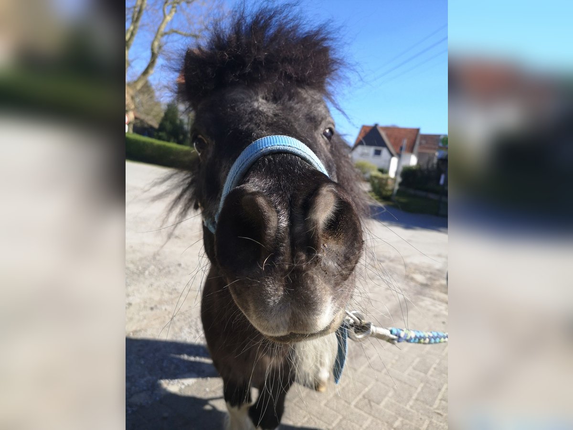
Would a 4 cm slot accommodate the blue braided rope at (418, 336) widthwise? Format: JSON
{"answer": true}
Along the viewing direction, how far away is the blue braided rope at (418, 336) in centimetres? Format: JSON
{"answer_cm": 51.2}
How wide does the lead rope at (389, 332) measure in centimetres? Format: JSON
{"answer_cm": 1.8}
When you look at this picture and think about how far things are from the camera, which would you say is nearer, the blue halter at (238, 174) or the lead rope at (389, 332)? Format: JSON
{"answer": "blue halter"}
